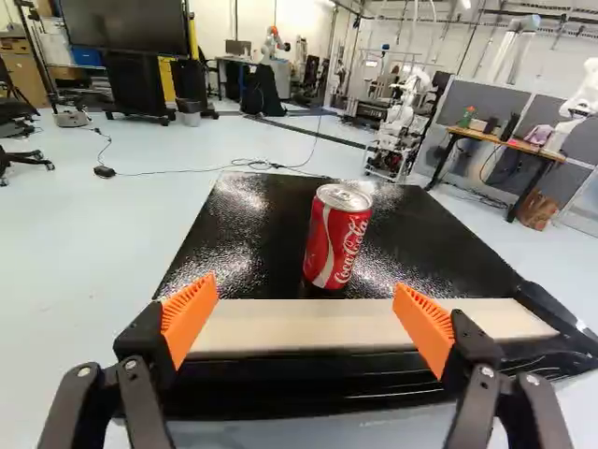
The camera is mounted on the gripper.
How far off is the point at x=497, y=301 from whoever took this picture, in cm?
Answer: 26.9
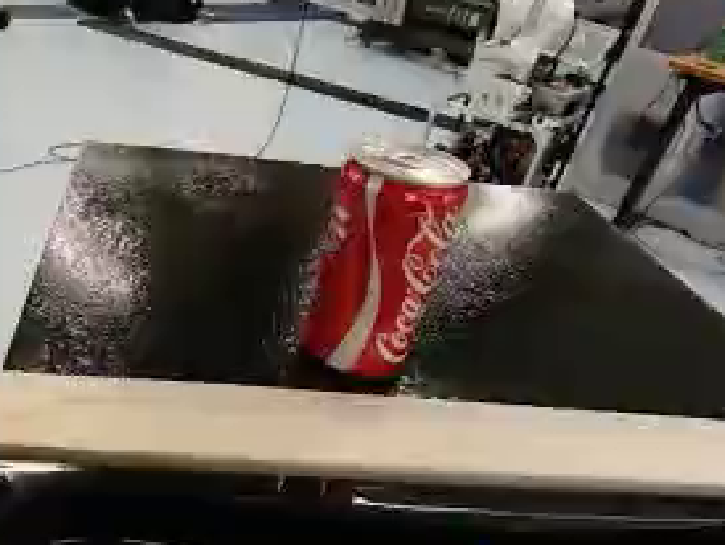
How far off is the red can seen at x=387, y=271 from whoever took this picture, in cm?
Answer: 30.6
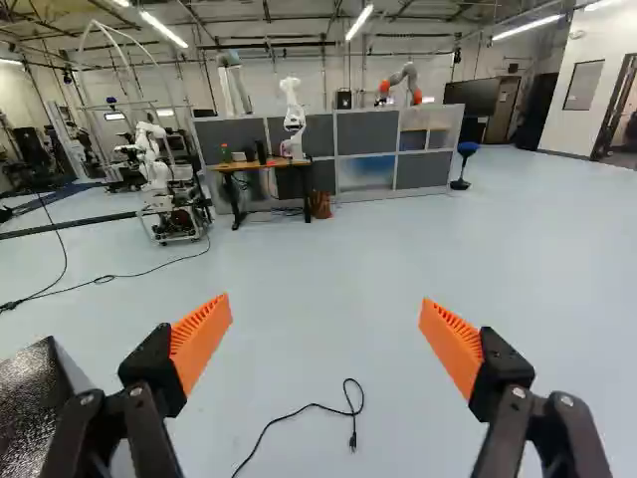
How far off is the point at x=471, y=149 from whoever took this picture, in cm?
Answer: 361.6
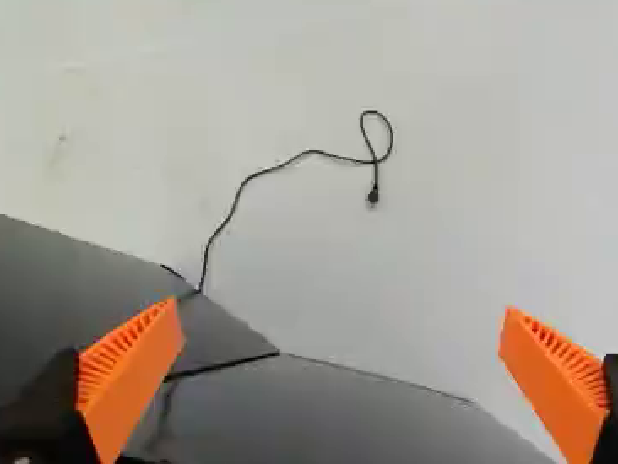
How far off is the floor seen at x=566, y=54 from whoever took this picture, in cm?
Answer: 110.3
